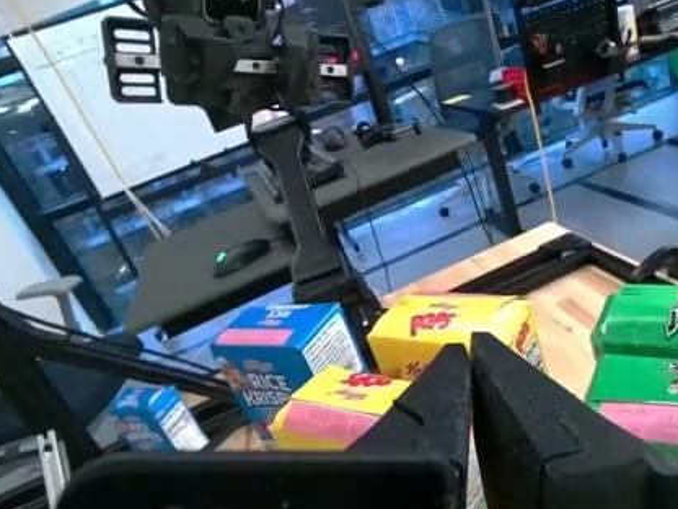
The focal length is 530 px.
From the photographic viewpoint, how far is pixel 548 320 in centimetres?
66.2

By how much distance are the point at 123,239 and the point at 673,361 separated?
3645mm

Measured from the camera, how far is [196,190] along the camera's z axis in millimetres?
3475

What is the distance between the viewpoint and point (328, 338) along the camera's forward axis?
300 millimetres

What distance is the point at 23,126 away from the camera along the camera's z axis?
3279 millimetres

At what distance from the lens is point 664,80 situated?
382.4 cm

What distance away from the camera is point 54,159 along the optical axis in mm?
3357

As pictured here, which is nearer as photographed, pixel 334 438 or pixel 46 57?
pixel 334 438

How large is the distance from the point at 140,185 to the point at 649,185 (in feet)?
10.005

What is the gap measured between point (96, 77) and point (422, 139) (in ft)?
8.301

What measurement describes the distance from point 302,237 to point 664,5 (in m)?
2.890

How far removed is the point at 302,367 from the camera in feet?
0.952

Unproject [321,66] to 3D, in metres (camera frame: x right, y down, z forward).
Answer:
(-0.013, -0.156, 0.447)

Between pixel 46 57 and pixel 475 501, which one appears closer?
pixel 475 501

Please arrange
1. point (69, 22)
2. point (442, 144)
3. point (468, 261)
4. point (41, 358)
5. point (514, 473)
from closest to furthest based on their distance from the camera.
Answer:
point (514, 473) < point (41, 358) < point (468, 261) < point (442, 144) < point (69, 22)

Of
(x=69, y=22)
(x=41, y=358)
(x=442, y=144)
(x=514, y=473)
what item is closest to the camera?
(x=514, y=473)

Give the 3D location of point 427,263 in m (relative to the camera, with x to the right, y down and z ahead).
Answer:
(0.514, 0.052, 2.993)

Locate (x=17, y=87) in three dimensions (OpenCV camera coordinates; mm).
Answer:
(-1751, -919, 3208)

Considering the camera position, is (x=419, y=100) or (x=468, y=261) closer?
(x=468, y=261)

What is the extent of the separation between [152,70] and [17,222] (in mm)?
3403

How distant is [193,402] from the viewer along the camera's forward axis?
31.59 inches

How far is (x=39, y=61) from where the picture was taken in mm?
3113

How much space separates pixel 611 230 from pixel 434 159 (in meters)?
1.930
